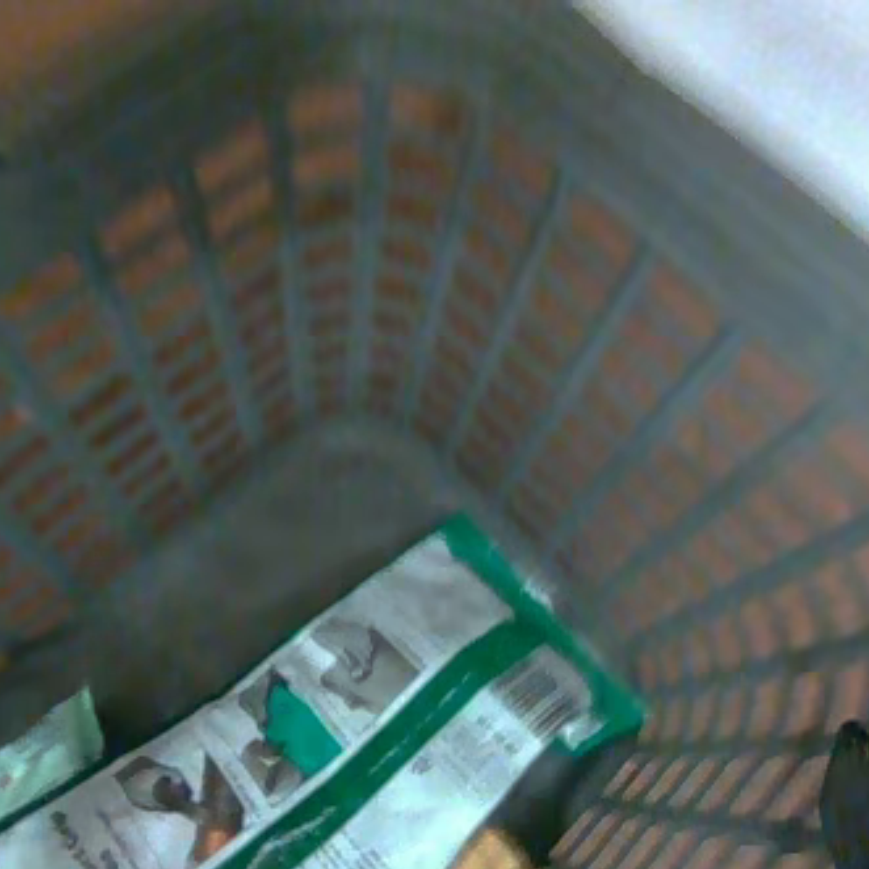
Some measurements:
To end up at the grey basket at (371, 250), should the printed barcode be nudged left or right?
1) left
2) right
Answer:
1)
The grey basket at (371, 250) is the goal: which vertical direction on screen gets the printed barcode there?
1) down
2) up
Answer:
2)
